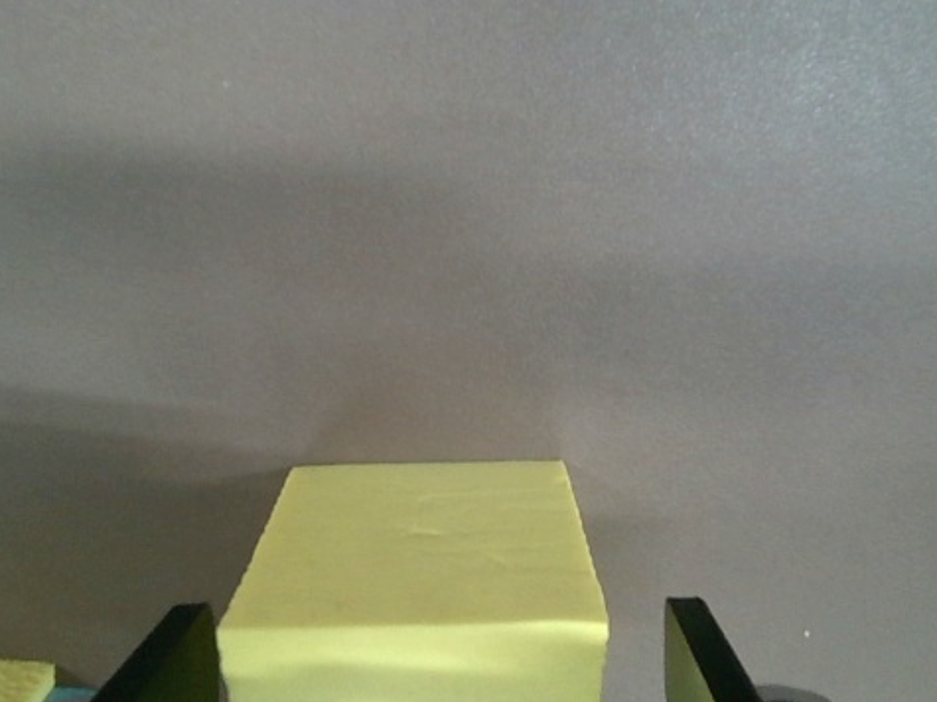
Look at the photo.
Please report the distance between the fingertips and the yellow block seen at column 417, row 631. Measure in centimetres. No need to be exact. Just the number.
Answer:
5
